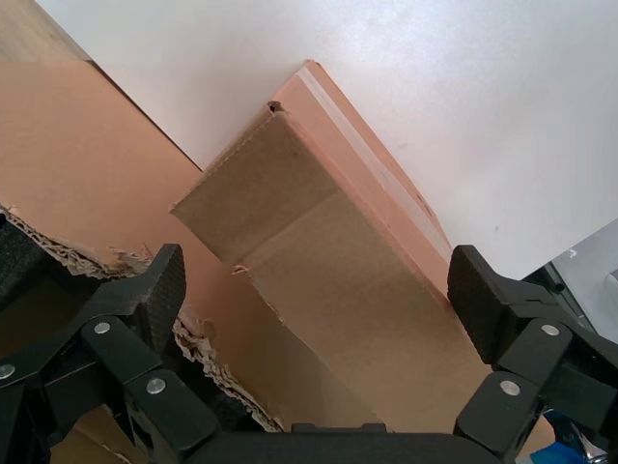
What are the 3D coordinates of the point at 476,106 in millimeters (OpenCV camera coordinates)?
(143, -107, 366)

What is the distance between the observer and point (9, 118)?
218 mm

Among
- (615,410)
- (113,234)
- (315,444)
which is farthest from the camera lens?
(113,234)

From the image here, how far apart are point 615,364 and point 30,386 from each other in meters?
0.131

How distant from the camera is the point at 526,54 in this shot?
1.139 feet

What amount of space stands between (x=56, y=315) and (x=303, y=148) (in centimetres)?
47.0

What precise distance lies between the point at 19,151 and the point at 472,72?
0.332m

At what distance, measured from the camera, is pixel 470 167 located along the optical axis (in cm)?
38.9

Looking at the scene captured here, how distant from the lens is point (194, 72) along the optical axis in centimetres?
35.3

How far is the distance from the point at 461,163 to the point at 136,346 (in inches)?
13.93

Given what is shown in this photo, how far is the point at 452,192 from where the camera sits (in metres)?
0.400

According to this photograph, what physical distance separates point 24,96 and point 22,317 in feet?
1.019

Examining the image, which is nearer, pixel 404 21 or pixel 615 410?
pixel 615 410

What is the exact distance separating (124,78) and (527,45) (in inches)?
13.17

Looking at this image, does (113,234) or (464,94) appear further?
(464,94)

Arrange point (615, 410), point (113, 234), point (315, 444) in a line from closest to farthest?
point (315, 444)
point (615, 410)
point (113, 234)

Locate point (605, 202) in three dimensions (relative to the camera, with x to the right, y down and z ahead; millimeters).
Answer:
(277, -27, 400)

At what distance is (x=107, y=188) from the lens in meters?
0.247

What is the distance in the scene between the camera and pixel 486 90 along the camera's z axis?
360mm

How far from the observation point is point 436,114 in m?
0.370

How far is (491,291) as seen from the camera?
5.05 inches

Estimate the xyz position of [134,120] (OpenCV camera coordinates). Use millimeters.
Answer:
(-146, -93, 345)
